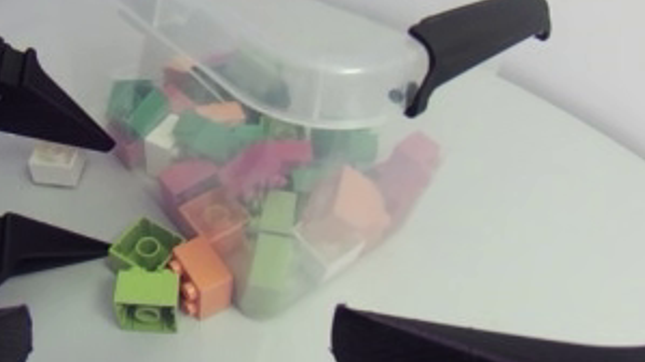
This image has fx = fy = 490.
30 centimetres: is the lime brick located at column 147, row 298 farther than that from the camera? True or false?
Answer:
False
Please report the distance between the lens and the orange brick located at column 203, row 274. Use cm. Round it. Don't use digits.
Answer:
Twenty-five centimetres
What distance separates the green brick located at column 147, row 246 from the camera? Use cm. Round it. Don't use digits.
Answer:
Twenty-six centimetres
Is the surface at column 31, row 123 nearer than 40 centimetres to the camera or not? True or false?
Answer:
True
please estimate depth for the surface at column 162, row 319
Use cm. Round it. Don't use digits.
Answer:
Twenty-four centimetres
